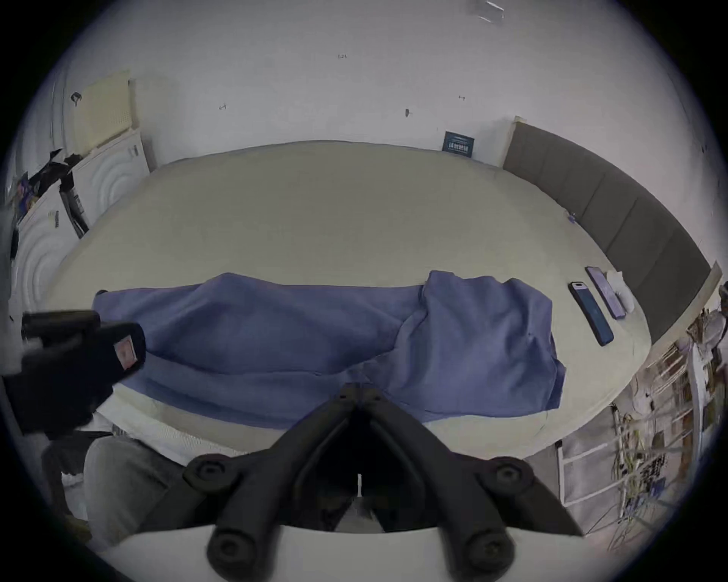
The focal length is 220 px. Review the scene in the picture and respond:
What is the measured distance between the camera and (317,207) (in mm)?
385

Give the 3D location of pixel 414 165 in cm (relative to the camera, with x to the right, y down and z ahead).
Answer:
(17.1, -43.2, 64.4)

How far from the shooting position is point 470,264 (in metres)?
0.310

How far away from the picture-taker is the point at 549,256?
1.170 feet

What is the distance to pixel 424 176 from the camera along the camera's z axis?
561 millimetres

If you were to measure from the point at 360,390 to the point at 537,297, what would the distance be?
0.732ft

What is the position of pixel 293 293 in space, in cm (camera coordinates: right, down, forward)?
(-7.4, 0.2, 21.9)

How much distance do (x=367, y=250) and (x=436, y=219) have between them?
0.567ft

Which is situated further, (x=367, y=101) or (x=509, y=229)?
(x=367, y=101)

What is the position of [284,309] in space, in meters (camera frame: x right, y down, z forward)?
(-0.080, 0.018, 0.206)

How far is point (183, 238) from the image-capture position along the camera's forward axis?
0.311 meters

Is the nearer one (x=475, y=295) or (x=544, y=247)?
(x=475, y=295)

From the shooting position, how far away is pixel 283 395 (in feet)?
0.509

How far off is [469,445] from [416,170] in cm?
69.1

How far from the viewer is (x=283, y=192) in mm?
430

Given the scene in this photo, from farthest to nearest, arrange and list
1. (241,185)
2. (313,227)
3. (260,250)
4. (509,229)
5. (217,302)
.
(241,185), (509,229), (313,227), (260,250), (217,302)

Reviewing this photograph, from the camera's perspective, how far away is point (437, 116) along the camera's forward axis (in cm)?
82.0

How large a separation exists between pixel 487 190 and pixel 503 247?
0.332m

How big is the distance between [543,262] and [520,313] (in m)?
0.265

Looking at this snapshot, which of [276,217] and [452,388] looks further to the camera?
[276,217]

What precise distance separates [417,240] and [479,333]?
19.9 centimetres

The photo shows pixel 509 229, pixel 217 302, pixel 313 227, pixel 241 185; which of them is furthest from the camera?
pixel 241 185

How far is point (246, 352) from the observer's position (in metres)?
0.178
